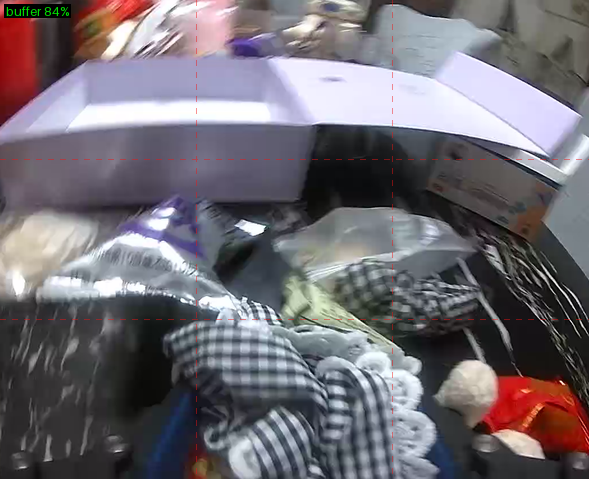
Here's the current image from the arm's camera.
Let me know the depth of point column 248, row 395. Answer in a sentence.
From the lens, point column 248, row 395 is about 8.5 cm away.
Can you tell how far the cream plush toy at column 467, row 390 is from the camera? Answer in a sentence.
From the lens, the cream plush toy at column 467, row 390 is about 9.7 cm away.
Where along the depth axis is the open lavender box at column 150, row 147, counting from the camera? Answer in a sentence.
Looking through the camera, the open lavender box at column 150, row 147 is about 19.8 cm away.
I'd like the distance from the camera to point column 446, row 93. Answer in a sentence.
The estimated depth of point column 446, row 93 from the camera is 34.9 cm.
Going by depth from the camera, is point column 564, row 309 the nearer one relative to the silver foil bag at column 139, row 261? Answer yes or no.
No.
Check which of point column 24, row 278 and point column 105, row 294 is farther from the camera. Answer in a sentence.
Comparing point column 24, row 278 with point column 105, row 294, the object at greater depth is point column 24, row 278.
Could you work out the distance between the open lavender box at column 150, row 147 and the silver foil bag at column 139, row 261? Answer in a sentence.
A straight line from the open lavender box at column 150, row 147 to the silver foil bag at column 139, row 261 would be 11.5 cm long.
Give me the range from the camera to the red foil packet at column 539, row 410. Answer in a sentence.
The red foil packet at column 539, row 410 appears at a camera distance of 10.9 cm.
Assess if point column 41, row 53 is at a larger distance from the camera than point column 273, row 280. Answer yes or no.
Yes.
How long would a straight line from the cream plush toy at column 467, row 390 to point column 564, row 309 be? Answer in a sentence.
Going straight from the cream plush toy at column 467, row 390 to point column 564, row 309 covers 19.7 cm.
